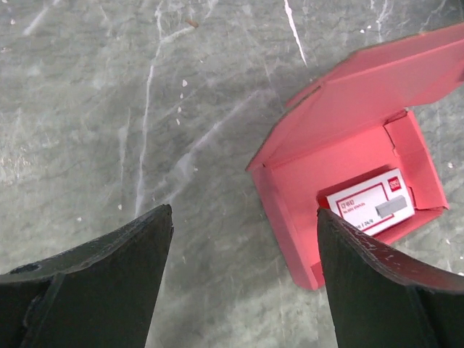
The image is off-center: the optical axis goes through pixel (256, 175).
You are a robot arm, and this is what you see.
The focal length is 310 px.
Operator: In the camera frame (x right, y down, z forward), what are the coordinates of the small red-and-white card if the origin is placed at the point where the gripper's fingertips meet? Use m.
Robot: (0.089, 0.003, 0.071)
